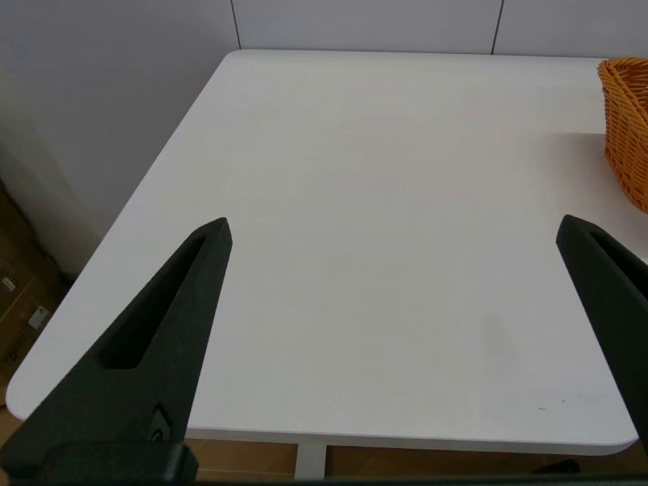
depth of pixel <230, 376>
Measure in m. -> 0.296
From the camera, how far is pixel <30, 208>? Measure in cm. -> 110.2
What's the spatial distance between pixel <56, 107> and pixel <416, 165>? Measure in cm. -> 67.7
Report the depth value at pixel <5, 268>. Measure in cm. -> 109.7
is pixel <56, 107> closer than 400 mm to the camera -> no
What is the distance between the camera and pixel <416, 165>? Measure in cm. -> 45.6
